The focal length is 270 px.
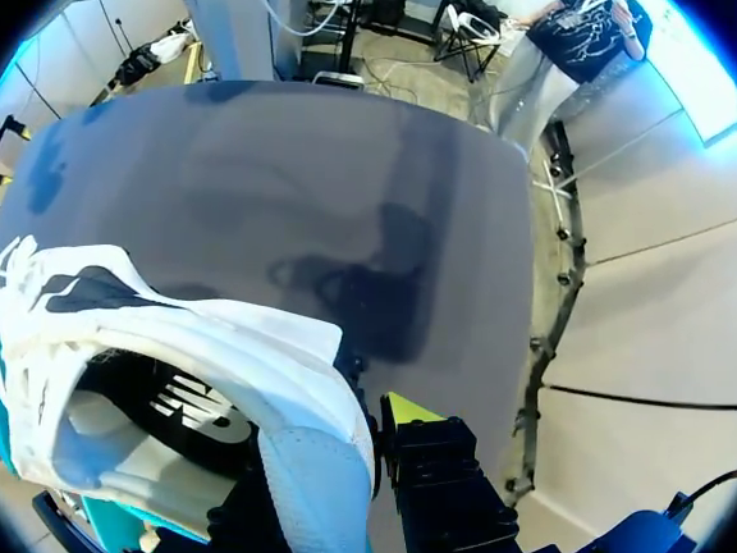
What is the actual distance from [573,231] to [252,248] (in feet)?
6.292

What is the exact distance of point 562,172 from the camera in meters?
1.500

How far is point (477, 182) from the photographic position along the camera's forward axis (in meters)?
0.409

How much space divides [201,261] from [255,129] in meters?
0.223

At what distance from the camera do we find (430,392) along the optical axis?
0.329 metres

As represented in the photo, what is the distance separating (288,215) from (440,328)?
252 mm

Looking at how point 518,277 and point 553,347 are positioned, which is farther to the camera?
point 553,347

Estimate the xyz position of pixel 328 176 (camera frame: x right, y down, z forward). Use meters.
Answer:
(-0.056, -0.142, 0.362)

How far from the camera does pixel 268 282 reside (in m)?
0.321

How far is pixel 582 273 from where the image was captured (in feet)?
4.206

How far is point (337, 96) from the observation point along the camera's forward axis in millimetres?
397

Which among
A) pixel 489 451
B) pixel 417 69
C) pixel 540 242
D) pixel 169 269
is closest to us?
pixel 169 269

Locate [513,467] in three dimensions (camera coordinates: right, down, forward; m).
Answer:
(0.825, 1.054, 1.069)

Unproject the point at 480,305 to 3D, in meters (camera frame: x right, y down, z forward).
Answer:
(0.162, 0.040, 0.367)

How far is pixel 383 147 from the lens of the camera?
38.8 cm

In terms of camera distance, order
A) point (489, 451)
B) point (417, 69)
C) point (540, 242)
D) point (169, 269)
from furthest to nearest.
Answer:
point (417, 69) > point (540, 242) > point (489, 451) > point (169, 269)

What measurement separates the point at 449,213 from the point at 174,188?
0.421 m

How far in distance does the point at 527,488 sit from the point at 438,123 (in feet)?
5.907

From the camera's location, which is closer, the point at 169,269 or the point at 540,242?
the point at 169,269

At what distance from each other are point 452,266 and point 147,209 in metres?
0.471

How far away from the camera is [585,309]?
1087mm

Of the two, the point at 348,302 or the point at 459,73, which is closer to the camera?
the point at 348,302

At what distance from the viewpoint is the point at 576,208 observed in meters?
1.450
